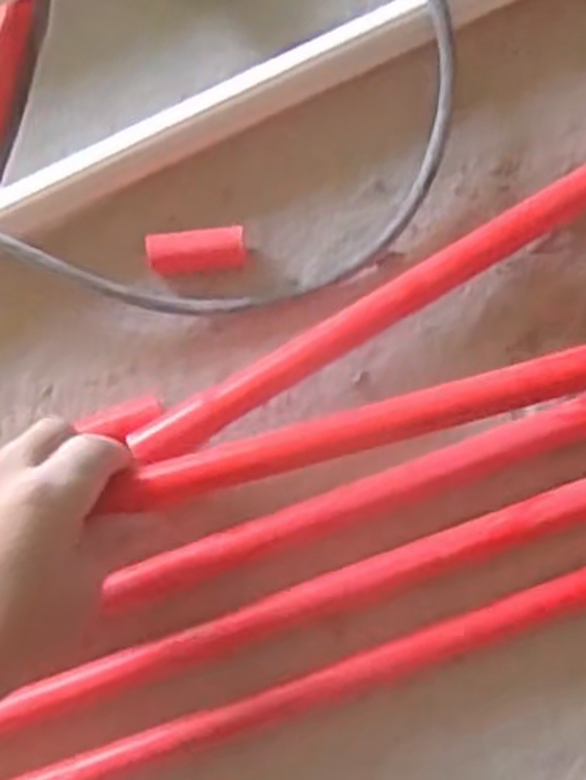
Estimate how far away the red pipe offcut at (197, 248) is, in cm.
50.8
